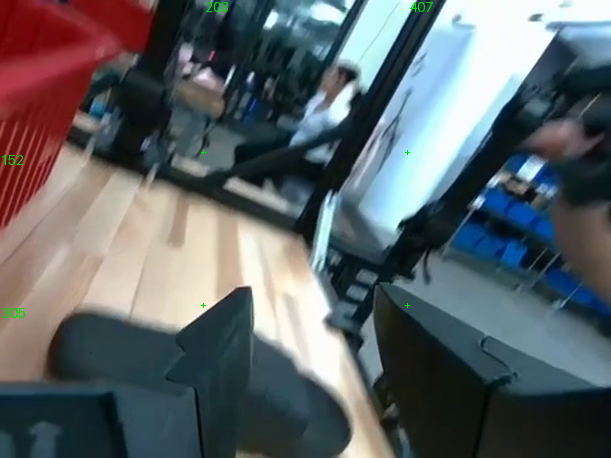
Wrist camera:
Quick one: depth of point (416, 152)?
The camera is 16.1 feet from point (416, 152).
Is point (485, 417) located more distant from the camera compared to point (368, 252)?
nope
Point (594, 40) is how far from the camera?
Point (594, 40) sits about 15.2 feet away.
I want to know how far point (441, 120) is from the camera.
It's about 15.6 feet away.
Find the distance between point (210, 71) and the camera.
It's roughly 7.7 feet from the lens.
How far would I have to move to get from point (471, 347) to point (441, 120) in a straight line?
They're about 16.6 feet apart.
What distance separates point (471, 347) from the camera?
I'd say 0.2 feet.
